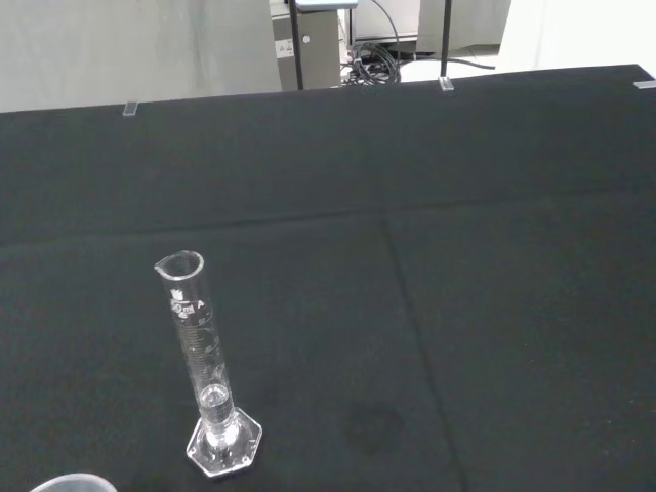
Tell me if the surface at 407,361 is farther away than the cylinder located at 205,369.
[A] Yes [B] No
A

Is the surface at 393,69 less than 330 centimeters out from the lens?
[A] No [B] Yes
B

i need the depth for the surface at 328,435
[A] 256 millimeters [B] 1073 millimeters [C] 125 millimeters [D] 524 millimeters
D

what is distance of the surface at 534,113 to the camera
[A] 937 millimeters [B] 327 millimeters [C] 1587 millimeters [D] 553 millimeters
A

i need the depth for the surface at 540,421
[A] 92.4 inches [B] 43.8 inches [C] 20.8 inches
C

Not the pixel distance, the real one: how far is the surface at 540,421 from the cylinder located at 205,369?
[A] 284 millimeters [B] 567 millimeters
A

